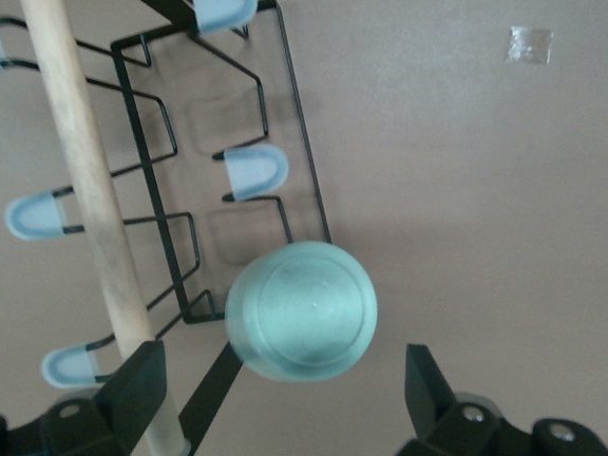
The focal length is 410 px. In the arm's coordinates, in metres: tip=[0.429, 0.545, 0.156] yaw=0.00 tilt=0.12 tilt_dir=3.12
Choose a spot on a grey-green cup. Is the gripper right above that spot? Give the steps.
Grey-green cup: at (300, 311)
Where the gripper would land: (303, 314)
Offset right in the picture ≈ -0.002 m
Offset up in the picture ≈ 0.001 m
Picture right, in the arm's axes = (cos(yaw), sin(yaw)) = (cos(0.00), sin(0.00)) = (1.000, 0.000)
Picture up, in the arm's axes = (-sin(yaw), cos(yaw)) = (0.000, 1.000)
Move = offset right · picture right + offset up · picture up = -0.002 · (1.000, 0.000) + 0.001 · (0.000, 1.000) = (-0.002, 0.001) m
New position = tip + move = (0.429, 0.545) + (-0.002, 0.001) = (0.427, 0.546) m
Distance to move = √((-0.002)² + 0.001²) = 0.002 m
Lined up (within 0.02 m)? 0.002 < 0.02, so yes
